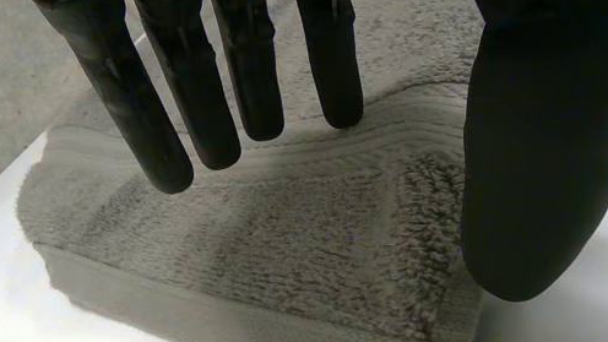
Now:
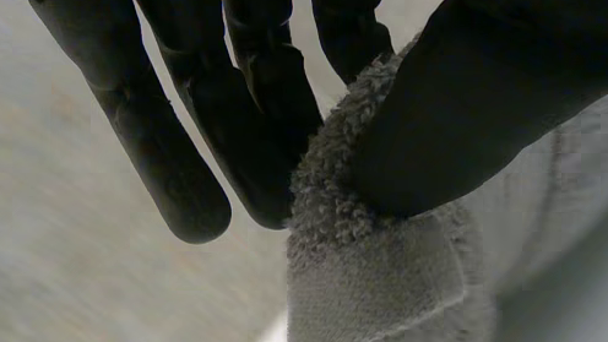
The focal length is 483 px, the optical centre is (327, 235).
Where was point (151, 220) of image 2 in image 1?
out of view
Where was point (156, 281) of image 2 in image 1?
out of view
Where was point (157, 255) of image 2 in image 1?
out of view
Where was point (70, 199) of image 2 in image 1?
out of view
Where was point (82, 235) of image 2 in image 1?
out of view
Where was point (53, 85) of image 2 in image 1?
out of view
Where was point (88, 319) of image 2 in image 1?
out of view
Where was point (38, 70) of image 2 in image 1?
out of view
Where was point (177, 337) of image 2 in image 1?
out of view
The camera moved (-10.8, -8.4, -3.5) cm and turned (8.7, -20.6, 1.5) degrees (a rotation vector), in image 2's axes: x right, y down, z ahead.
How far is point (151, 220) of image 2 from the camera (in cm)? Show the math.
In image 1: out of view, so can't triangulate
Depth by eye ≈ 65.2 cm
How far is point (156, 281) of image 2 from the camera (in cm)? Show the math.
In image 1: out of view, so can't triangulate
Depth by eye ≈ 66.3 cm
